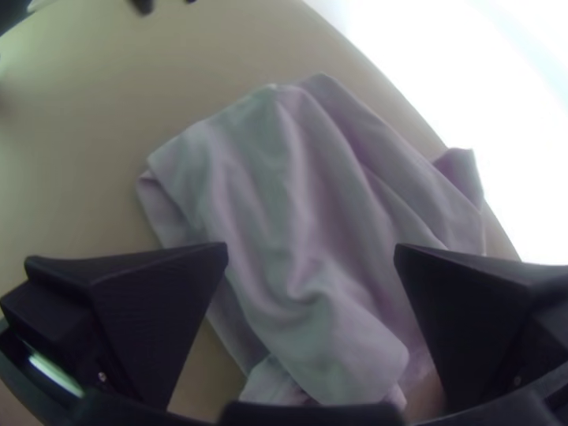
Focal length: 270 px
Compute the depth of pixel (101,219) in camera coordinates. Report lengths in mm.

212 mm

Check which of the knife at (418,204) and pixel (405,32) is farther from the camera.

Not in view

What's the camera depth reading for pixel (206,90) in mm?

278 mm

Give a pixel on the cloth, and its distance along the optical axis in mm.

(296,197), 171 mm

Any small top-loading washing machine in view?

No

